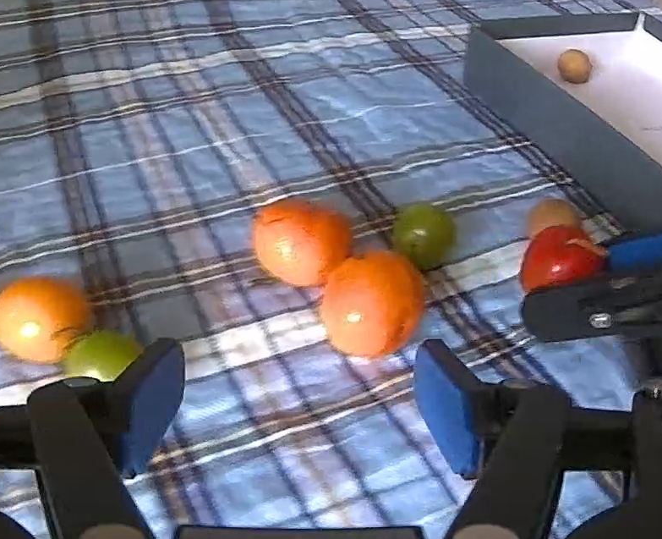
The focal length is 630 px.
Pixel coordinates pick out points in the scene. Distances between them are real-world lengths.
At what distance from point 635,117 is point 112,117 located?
32.5 centimetres

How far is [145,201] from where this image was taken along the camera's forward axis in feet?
0.944

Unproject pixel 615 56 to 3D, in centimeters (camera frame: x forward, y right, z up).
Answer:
(42.0, 21.4, 15.4)

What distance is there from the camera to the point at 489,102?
1.209 ft

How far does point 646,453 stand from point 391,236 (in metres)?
0.211

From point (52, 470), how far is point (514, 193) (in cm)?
27.6

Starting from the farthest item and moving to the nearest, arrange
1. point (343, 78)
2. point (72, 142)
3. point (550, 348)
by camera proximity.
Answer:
point (343, 78) > point (72, 142) > point (550, 348)

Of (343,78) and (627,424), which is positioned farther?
(343,78)

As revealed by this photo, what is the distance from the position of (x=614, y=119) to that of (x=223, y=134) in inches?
9.54

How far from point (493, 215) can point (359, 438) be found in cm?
14.0

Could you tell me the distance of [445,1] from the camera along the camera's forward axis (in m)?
0.490

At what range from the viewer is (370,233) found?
0.282 meters

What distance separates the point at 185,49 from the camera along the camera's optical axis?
395mm

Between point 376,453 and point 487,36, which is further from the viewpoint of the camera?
point 487,36

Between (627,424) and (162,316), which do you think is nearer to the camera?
(627,424)

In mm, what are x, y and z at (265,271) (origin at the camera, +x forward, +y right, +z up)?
(261, -27, -1)

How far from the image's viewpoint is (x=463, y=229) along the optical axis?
28.9 cm

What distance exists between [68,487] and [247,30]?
401 mm

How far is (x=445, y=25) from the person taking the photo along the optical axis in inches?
17.84

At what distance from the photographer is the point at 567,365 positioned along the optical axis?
0.228 metres

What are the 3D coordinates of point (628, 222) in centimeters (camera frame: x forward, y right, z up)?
(28.8, 14.7, 2.0)

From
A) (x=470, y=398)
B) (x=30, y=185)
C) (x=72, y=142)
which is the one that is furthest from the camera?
(x=72, y=142)

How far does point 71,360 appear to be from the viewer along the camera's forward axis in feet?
0.653
